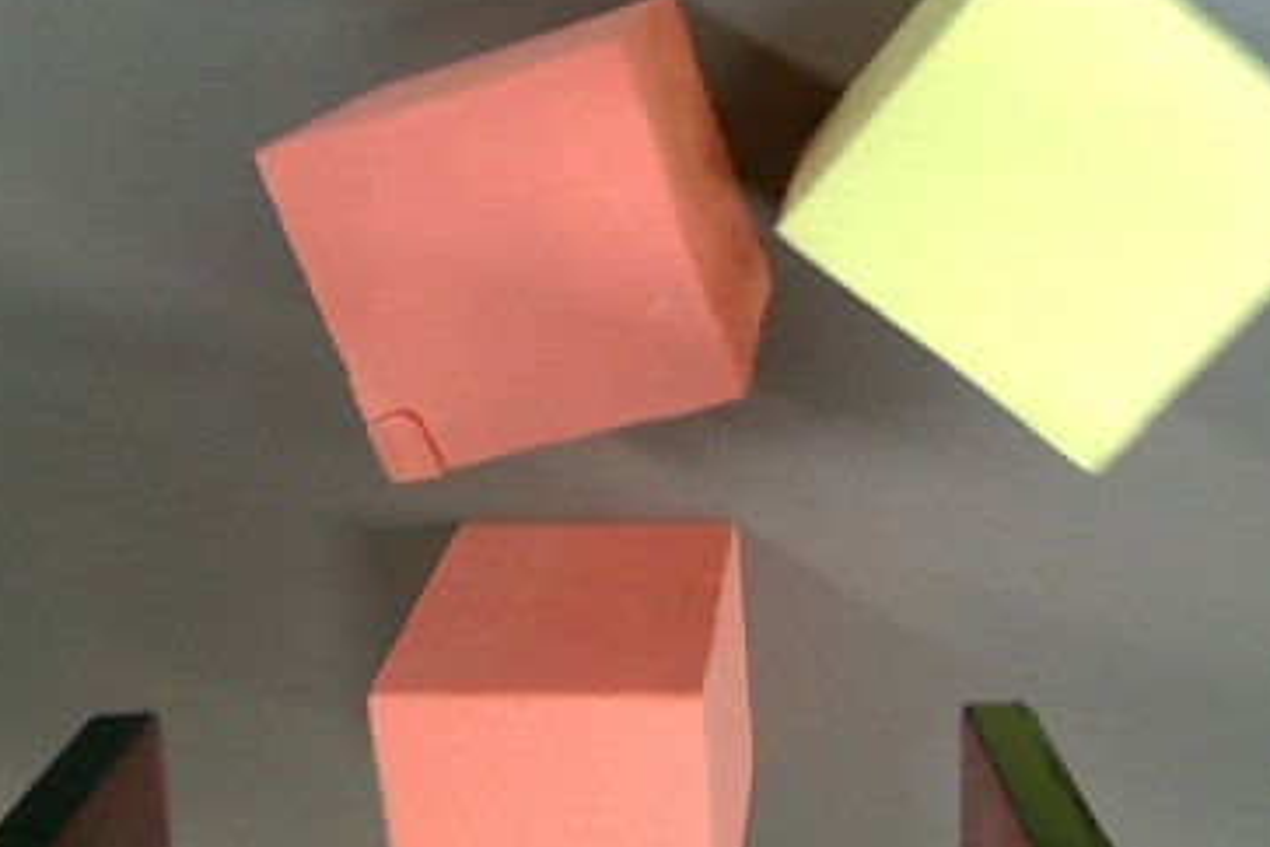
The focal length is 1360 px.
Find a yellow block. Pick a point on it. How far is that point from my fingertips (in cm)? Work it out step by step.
Where the fingertips would meet: pixel (566, 729), depth ≈ 16.4 cm
Yellow block: pixel (1061, 180), depth ≈ 18.8 cm
Forward = object depth - fingertip depth = 18.8 - 16.4 = 2.4 cm
Right of the fingertips ≈ 6.7 cm
Down from the fingertips ≈ -6.8 cm
Distance = √(forward² + right² + down²) = √(2.4² + 6.7² + (-6.8)²) = 9.8 cm
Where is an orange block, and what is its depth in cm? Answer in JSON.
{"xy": [558, 705], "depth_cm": 22.2}
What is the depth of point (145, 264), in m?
0.280
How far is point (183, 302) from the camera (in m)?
0.282
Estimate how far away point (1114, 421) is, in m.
0.197
